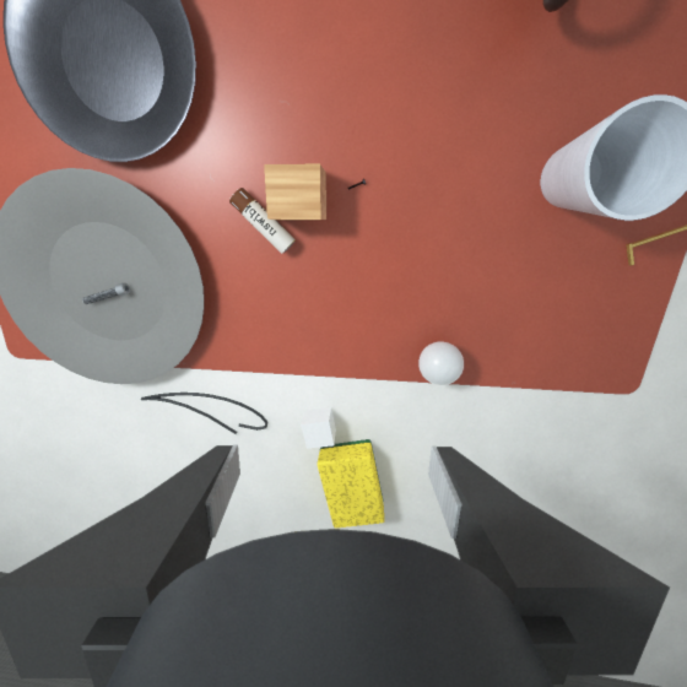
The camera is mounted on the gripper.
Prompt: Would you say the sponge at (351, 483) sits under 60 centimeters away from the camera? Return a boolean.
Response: true

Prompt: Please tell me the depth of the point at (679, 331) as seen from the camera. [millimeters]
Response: 349 millimeters

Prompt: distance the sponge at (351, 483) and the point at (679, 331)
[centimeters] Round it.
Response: 36 centimeters

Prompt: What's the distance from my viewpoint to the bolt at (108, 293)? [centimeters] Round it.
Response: 35 centimeters

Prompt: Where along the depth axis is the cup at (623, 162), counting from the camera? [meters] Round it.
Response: 0.28 meters

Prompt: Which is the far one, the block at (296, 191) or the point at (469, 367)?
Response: the point at (469, 367)

